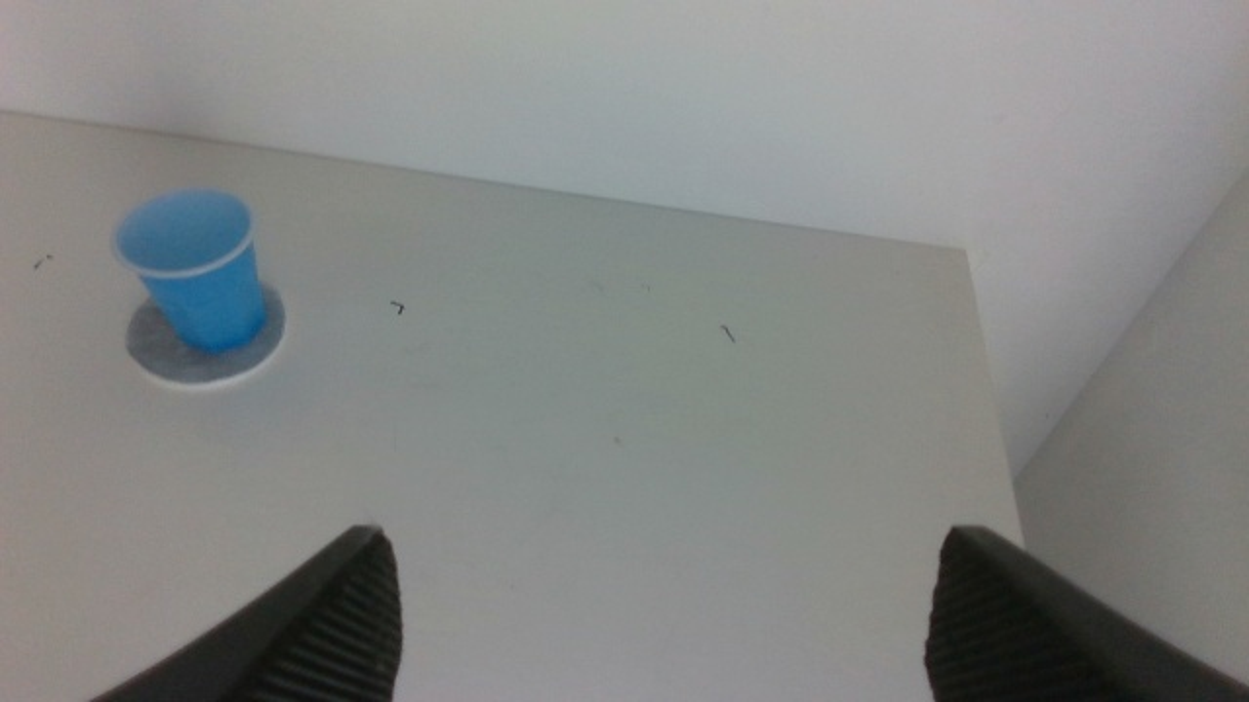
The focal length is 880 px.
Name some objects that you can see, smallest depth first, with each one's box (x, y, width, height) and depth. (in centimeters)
- blue plastic cup: [113, 189, 152, 164]; 48.5 cm
- gray round coaster: [127, 285, 158, 101]; 52.4 cm

